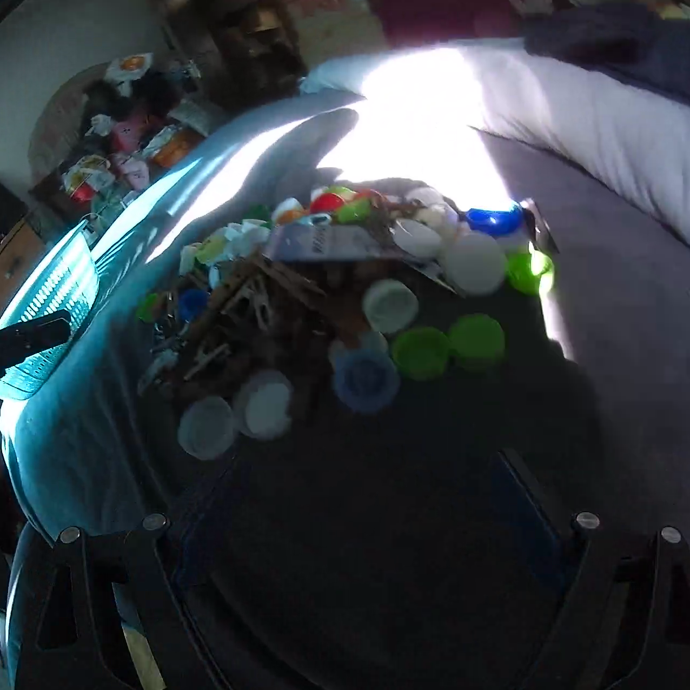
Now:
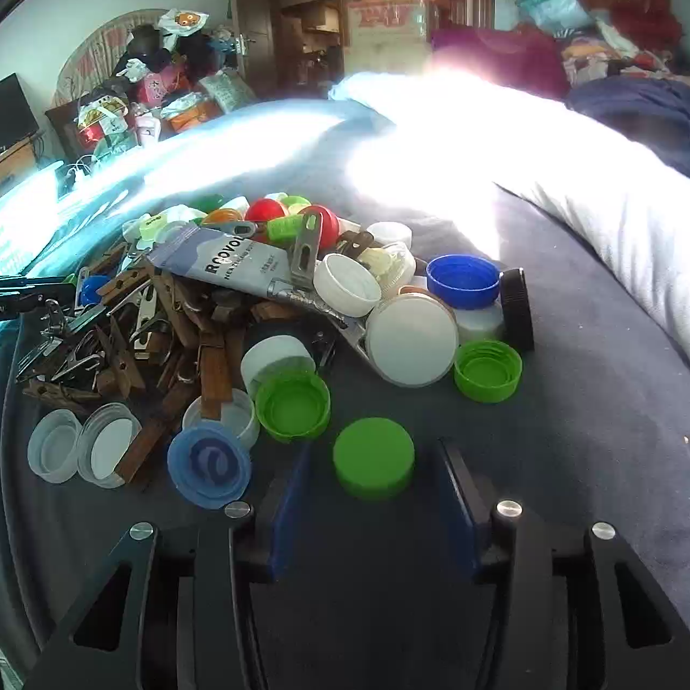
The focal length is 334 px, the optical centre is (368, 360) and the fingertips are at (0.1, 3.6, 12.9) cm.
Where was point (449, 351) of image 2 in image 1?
[502, 265]
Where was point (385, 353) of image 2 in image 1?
[462, 275]
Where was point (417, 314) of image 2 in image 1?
[477, 245]
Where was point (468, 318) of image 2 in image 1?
[506, 241]
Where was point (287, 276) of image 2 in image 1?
[374, 242]
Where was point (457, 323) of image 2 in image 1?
[501, 246]
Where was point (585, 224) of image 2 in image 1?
[572, 150]
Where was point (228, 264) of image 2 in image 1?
[327, 245]
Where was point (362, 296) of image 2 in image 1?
[432, 243]
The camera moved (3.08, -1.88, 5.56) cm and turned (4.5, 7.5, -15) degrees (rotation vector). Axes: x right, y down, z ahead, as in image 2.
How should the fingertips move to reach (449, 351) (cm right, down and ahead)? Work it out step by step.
In image 1: (502, 265)
Lens distortion: too large to triangulate
Estimated depth ≈ 13.8 cm
Right of the camera = (x − centre x) × depth / focal length = (449 − 368) × 13.8 / 334 = 3.3 cm
Down from the camera = (y − centre y) × depth / focal length = (351 − 360) × 13.8 / 334 = -0.4 cm
Offset = (right, down, depth) − fingertips = (3.3, -0.4, 13.8) − (0.1, 3.6, 12.9) = (3.2, -4.0, 0.9) cm
Would closing now pinch that exact spot? no
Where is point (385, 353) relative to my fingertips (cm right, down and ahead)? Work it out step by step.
In image 1: (462, 275)
Lens distortion: too large to triangulate
Estimated depth ≈ 13.9 cm
Right of the camera = (x − centre x) × depth / focal length = (385 − 368) × 13.9 / 334 = 0.7 cm
Down from the camera = (y − centre y) × depth / focal length = (353 − 360) × 13.9 / 334 = -0.3 cm
Offset = (right, down, depth) − fingertips = (0.7, -0.3, 13.9) − (0.1, 3.6, 12.9) = (0.6, -3.9, 1.0) cm
Would closing now pinch that exact spot? no
